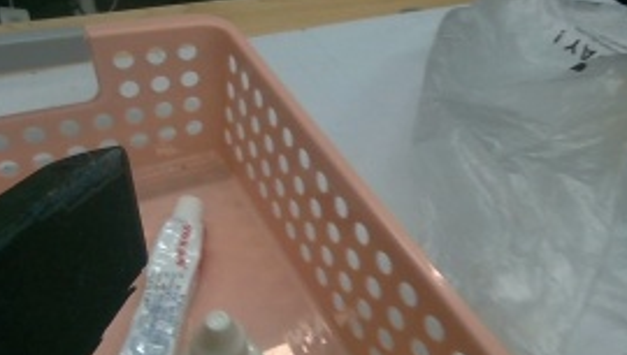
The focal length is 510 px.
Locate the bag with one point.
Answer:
(549, 149)

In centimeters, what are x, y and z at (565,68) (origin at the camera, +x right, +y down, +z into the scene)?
(20.4, -8.9, 39.0)

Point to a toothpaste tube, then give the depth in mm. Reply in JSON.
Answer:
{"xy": [159, 312], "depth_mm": 213}

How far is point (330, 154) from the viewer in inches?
7.91

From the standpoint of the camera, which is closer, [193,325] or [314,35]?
[193,325]

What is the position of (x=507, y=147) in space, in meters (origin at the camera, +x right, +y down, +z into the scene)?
(0.132, -0.021, 0.331)

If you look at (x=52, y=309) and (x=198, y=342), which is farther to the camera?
(x=198, y=342)

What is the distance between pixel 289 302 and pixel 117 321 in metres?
0.076

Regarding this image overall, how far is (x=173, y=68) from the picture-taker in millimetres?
265

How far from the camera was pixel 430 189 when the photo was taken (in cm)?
30.7

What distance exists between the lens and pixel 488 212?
298 millimetres

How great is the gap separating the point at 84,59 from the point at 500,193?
24.0cm

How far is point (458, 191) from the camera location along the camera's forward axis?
307 mm

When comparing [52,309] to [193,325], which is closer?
[52,309]

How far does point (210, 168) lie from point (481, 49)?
22.2 centimetres

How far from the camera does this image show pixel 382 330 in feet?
0.643

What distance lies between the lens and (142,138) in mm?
282

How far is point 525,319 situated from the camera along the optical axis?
0.251 m

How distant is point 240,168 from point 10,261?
227mm
